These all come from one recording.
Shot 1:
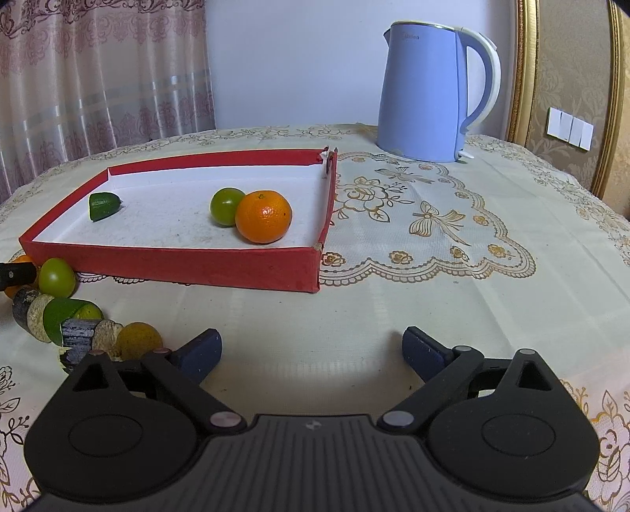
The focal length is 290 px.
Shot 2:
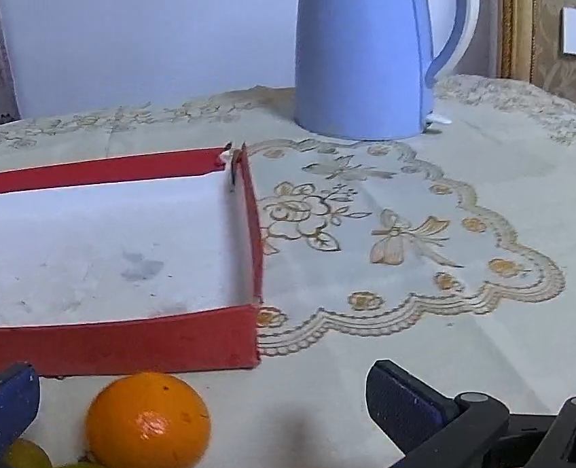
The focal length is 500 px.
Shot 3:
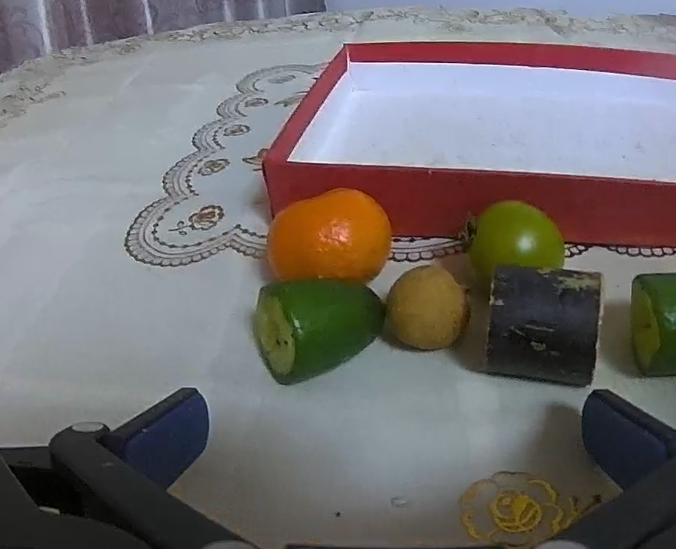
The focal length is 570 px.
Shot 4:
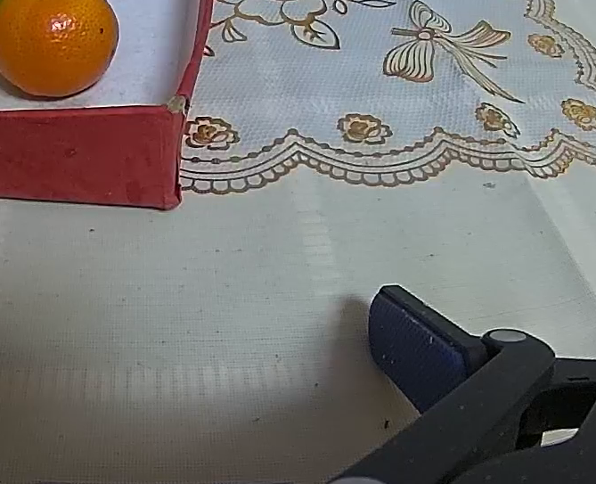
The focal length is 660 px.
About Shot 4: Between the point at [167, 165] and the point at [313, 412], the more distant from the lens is the point at [167, 165].
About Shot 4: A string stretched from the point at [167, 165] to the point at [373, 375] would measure 75 mm.
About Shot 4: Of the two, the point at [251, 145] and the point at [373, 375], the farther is the point at [251, 145].
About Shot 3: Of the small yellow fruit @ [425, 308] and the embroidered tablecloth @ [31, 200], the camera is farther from the embroidered tablecloth.
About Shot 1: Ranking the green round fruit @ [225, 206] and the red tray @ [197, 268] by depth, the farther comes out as the green round fruit.
